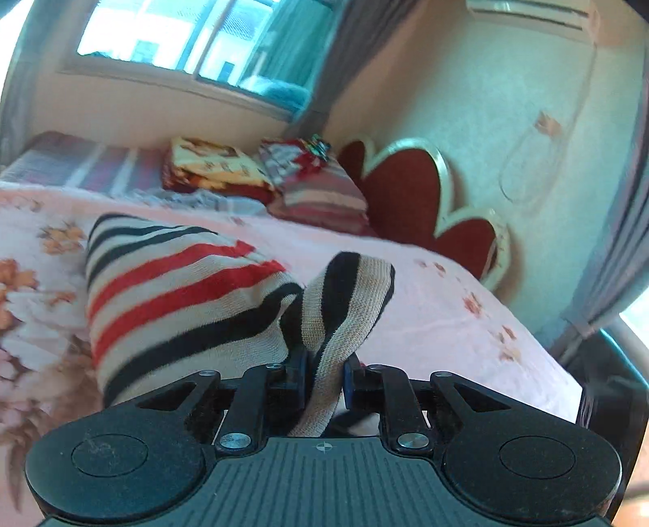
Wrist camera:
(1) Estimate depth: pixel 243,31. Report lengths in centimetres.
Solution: Roughly 160.7 cm from the viewpoint.
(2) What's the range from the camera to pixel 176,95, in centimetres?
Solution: It's 133.8 cm away.
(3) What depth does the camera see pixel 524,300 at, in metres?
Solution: Close to 1.089 m.
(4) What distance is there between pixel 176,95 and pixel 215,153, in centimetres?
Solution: 51.0 cm
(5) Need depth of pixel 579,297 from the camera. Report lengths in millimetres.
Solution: Roughly 886 mm.
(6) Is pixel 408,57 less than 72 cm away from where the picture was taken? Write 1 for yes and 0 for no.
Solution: 0
